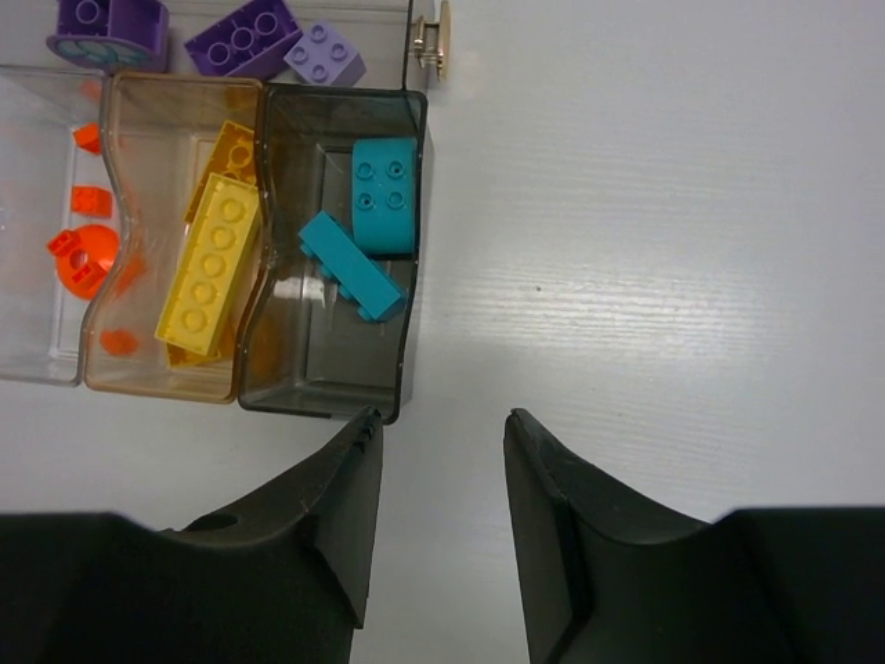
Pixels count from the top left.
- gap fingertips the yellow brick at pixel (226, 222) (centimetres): 20.9
